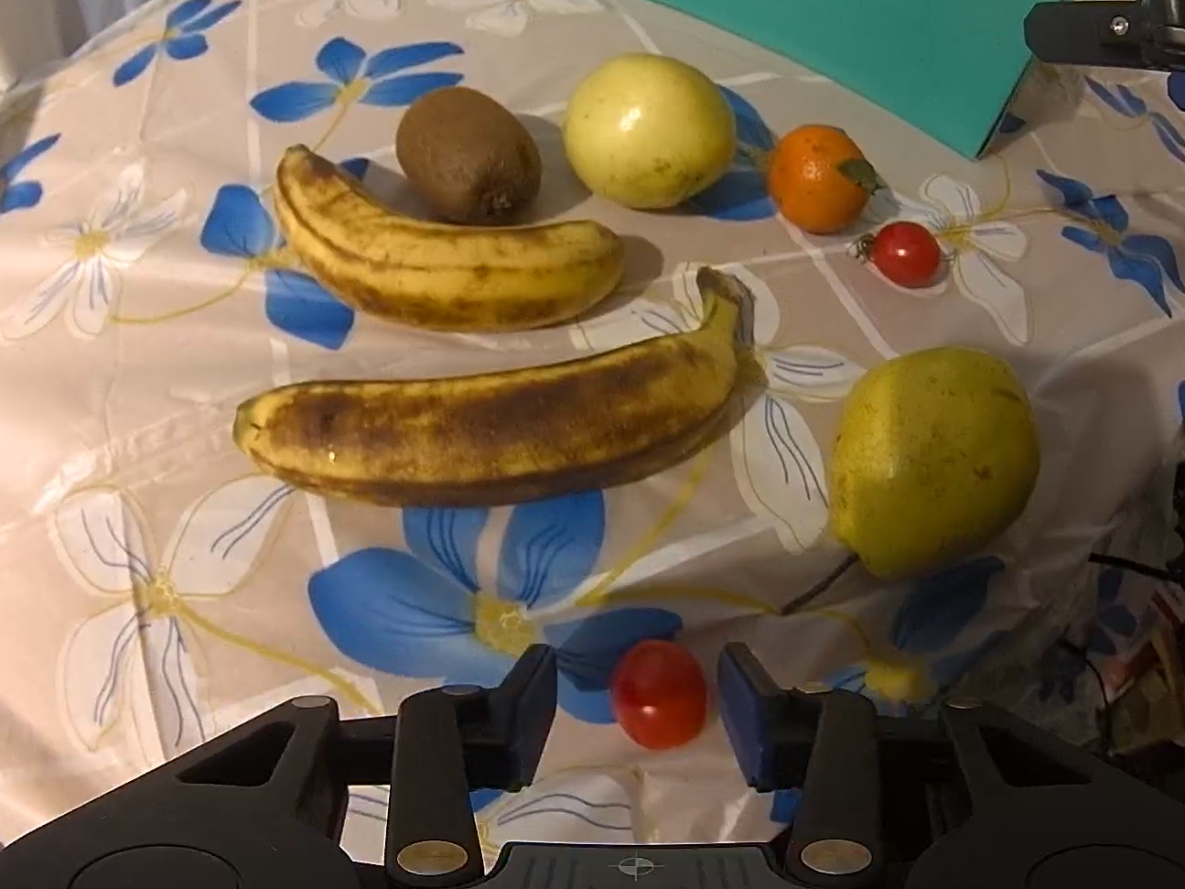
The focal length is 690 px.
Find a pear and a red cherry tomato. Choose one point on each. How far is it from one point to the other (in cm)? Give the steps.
Pear: pixel (934, 458), depth ~ 16.1 cm
Red cherry tomato: pixel (660, 696), depth ~ 16.0 cm
Gap across the image ~ 9.0 cm
Depth gap = 16.1 - 16.0 = 0.1 cm
Distance = sqrt(gap across the image**2 + depth gap**2) = sqrt(9.0**2 + 0.1**2) = 9.0 cm
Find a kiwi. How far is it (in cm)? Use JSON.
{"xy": [468, 156], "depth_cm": 20.8}
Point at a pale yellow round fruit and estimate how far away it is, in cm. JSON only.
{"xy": [648, 130], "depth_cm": 20.8}
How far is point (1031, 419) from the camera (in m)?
0.162
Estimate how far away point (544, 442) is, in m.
0.173
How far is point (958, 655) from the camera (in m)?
0.190
